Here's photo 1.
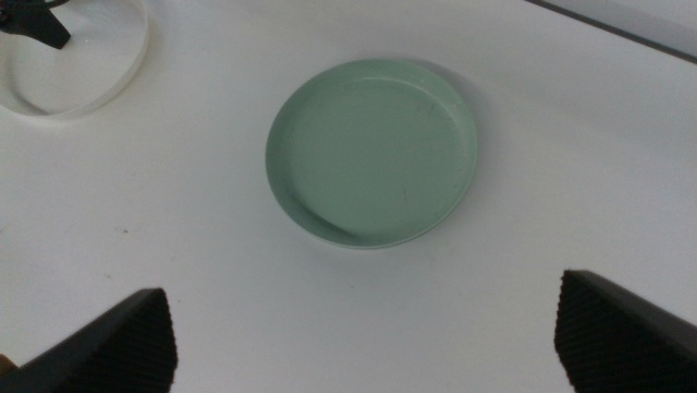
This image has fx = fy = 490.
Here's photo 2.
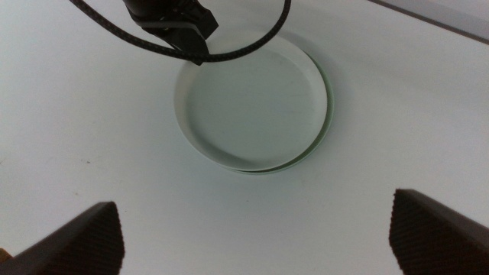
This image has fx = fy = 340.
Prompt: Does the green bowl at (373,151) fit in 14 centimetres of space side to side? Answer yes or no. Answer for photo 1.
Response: no

